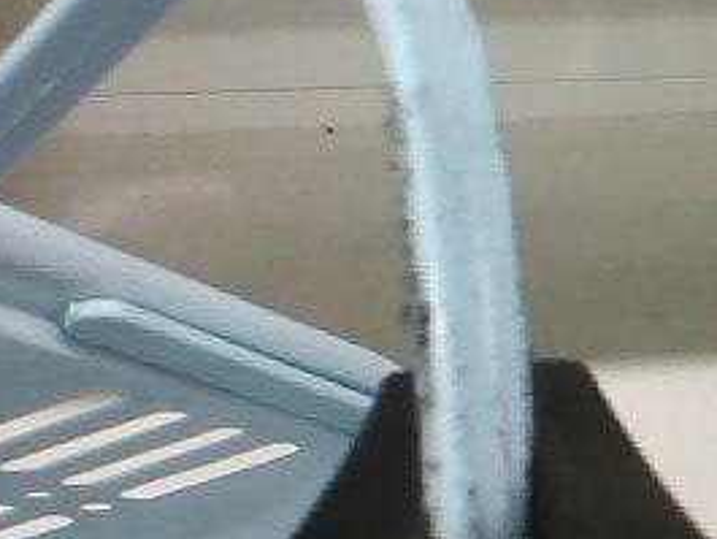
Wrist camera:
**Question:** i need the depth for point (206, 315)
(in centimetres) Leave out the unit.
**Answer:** 22.5

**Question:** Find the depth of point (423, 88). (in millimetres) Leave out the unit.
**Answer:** 101

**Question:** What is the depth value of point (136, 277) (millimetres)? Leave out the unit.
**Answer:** 219

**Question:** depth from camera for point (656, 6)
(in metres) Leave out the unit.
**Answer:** 0.621

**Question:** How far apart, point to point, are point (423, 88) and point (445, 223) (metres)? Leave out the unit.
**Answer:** 0.011

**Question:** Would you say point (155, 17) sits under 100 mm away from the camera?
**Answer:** no

